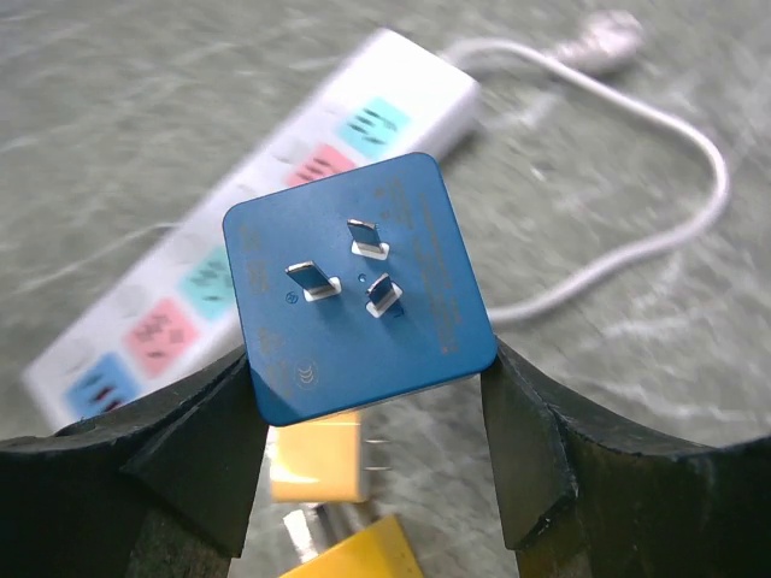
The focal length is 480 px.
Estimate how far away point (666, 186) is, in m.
0.270
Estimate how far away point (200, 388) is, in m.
0.099
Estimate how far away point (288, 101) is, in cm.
33.9
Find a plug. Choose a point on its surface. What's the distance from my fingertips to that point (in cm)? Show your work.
Where the fingertips would meet: at (377, 345), depth ≈ 14.9 cm
Plug: at (349, 328), depth ≈ 11.5 cm
Forward = object depth - fingertip depth = 11.5 - 14.9 = -3.4 cm
Right of the fingertips ≈ -0.5 cm
Down from the fingertips ≈ -0.8 cm
Distance = √(forward² + right² + down²) = √((-3.4)² + (-0.5)² + (-0.8)²) = 3.5 cm
